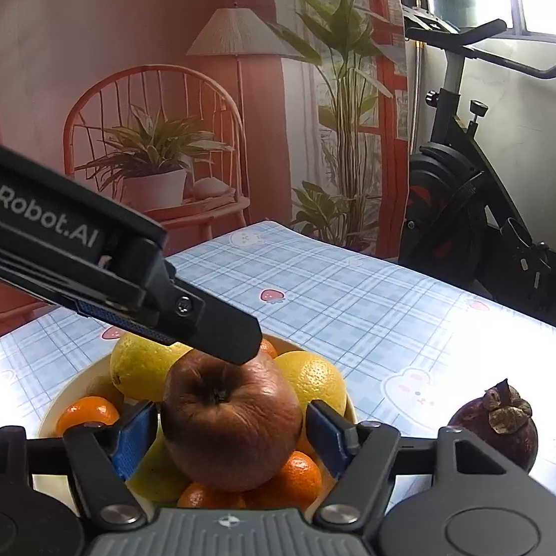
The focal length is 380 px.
If the wrinkled red-brown apple were nudged slightly to the right in the image, would the gap between it and the dark purple mangosteen in the photo shrink?
Yes

When pixel columns are numbered from the left, which object has the smaller column index, the wrinkled red-brown apple or the dark purple mangosteen?
The wrinkled red-brown apple

In the picture, is moving to the cream bowl located at column 51, row 414 from the centre a move towards or away from the right edge?
Away from

